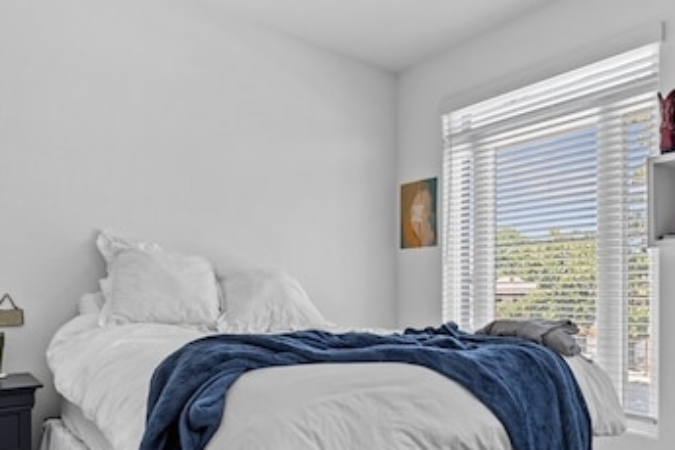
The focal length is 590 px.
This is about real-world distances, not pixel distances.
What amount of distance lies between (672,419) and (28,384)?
2.98 metres

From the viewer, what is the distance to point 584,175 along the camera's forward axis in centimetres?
328

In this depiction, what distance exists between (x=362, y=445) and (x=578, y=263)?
2282 mm

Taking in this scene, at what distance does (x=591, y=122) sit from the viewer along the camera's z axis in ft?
10.7

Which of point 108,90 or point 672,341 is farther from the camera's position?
point 108,90

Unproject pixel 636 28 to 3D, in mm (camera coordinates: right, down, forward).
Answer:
(1528, -987, 3069)

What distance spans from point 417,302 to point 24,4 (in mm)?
2867

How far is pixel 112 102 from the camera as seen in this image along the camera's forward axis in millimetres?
3353

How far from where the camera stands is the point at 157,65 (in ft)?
11.6

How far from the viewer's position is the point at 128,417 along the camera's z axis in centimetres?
165

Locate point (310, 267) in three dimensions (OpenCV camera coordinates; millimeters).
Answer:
(-176, 295, 4006)

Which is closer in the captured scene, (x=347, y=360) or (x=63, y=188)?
(x=347, y=360)

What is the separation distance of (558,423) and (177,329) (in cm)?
172

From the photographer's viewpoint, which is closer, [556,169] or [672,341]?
[672,341]

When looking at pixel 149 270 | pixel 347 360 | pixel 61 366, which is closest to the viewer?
pixel 347 360

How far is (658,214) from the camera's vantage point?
263 centimetres

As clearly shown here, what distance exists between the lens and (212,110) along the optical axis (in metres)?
3.71

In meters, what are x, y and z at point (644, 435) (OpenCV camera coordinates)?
(1.56, 1.07, 2.82)

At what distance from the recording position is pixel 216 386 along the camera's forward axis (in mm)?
1387

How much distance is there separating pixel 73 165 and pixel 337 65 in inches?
75.7

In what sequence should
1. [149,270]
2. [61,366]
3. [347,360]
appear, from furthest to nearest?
[149,270] → [61,366] → [347,360]

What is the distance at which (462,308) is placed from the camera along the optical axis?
13.0ft

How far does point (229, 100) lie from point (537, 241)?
6.69 ft
